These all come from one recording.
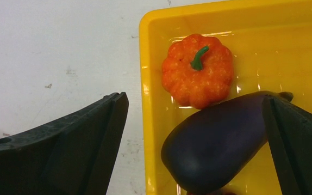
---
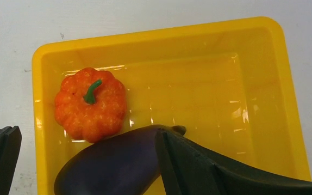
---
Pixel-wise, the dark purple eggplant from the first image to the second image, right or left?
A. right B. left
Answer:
B
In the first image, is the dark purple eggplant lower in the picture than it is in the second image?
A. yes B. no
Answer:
B
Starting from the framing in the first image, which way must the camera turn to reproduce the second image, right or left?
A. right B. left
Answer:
A
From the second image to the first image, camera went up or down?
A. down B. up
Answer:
A
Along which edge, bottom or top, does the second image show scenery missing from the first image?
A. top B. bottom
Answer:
A
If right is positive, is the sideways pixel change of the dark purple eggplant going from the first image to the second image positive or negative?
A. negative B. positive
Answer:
A
